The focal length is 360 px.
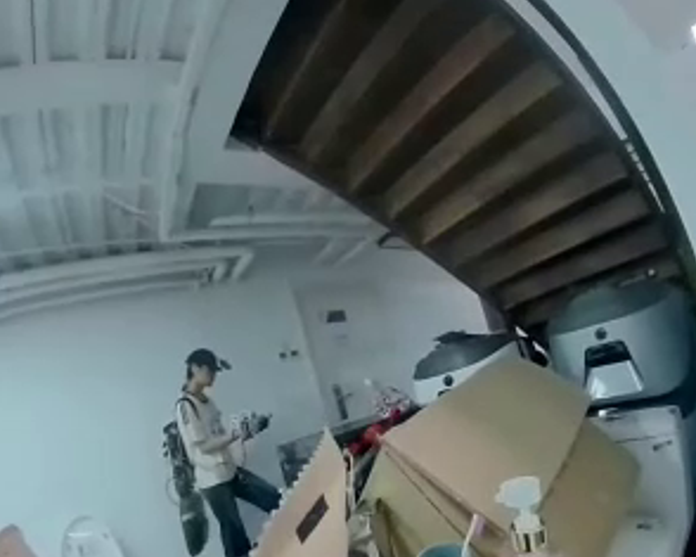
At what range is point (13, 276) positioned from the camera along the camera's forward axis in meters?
1.83

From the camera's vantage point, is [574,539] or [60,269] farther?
[60,269]

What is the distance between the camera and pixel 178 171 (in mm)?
1925

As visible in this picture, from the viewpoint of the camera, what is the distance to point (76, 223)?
2.22m

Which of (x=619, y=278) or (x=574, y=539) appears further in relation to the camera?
(x=619, y=278)

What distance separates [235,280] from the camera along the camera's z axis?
3.15 m

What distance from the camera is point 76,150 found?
175.6 centimetres

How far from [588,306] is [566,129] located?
0.93 meters

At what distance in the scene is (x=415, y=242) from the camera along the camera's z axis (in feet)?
7.98

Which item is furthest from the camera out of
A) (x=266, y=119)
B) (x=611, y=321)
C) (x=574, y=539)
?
(x=266, y=119)

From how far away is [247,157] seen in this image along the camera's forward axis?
2.09m

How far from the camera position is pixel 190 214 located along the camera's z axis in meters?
2.54

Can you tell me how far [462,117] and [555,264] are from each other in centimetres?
123.1

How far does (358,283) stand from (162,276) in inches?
78.83

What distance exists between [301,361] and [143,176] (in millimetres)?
1923

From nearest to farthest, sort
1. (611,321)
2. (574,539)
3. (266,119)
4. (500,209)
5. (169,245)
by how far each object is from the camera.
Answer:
(574,539)
(611,321)
(266,119)
(500,209)
(169,245)

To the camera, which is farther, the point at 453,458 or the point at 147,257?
the point at 147,257

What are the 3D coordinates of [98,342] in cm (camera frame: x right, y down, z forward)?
(-184.3, 35.4, 229.9)

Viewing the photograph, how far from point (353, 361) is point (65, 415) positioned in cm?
253.5

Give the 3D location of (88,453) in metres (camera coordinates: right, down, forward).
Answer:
(-1.794, 1.061, 1.874)

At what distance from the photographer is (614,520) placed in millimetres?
509

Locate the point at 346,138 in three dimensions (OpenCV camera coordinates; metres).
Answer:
(-0.002, -0.764, 2.032)

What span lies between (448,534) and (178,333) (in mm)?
2659
